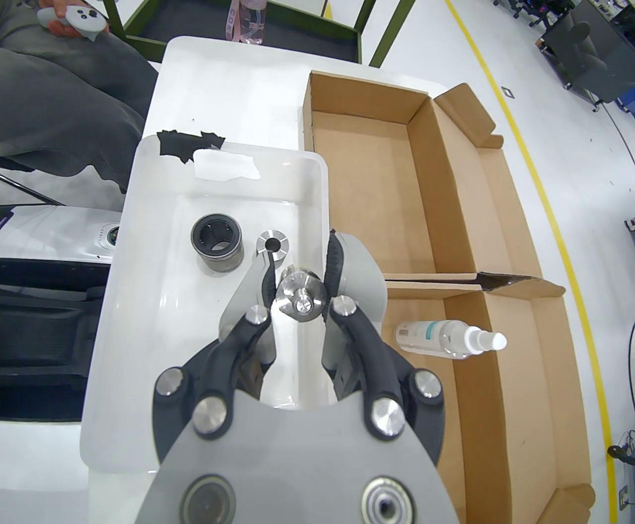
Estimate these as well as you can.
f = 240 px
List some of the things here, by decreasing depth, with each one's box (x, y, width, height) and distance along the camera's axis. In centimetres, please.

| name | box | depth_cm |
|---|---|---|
| clear water bottle | [239, 0, 28, 45] | 62.6 |
| cardboard box | [303, 72, 291, 451] | 39.8 |
| black and silver bearing | [191, 213, 53, 59] | 30.0 |
| white plastic tray | [80, 135, 248, 338] | 28.0 |
| clear spray bottle | [395, 320, 112, 39] | 22.8 |

